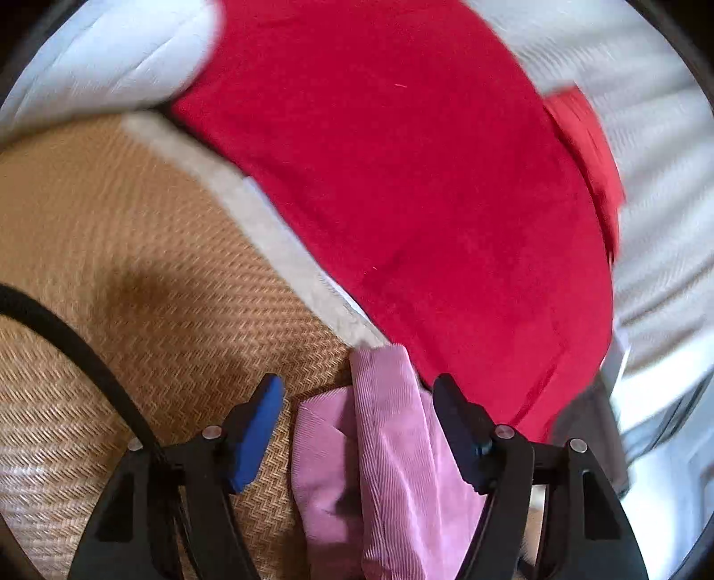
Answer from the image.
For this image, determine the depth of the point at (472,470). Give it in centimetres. Its depth is about 6.6 cm.
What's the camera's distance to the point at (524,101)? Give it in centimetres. Its depth is about 28.0 cm.
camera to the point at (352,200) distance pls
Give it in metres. Roughly 0.240 m.
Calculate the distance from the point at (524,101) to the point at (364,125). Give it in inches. I get 12.0 in.
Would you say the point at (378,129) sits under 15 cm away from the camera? no
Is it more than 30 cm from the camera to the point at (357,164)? no
